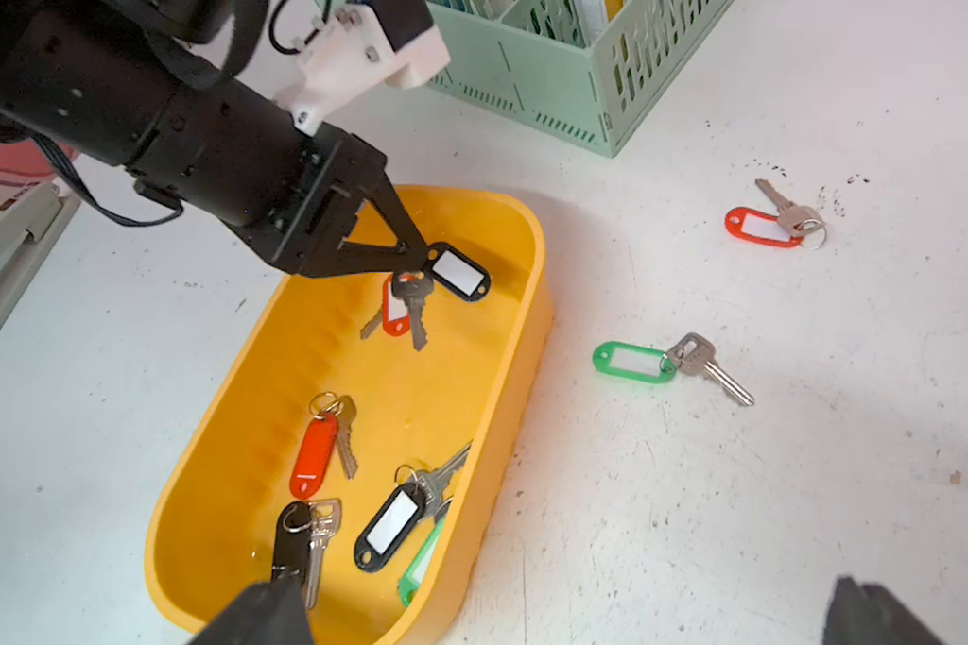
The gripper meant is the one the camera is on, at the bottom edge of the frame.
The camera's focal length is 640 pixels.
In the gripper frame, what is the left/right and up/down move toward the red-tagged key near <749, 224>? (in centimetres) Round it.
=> Right: 11 centimetres, down: 8 centimetres.
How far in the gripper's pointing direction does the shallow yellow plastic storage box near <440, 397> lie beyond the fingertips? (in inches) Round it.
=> Approx. 10 inches.
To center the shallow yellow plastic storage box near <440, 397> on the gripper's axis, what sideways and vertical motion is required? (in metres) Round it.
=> Left: 0.09 metres, down: 0.16 metres.
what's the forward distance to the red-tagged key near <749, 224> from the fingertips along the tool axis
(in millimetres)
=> Approx. 316 millimetres.
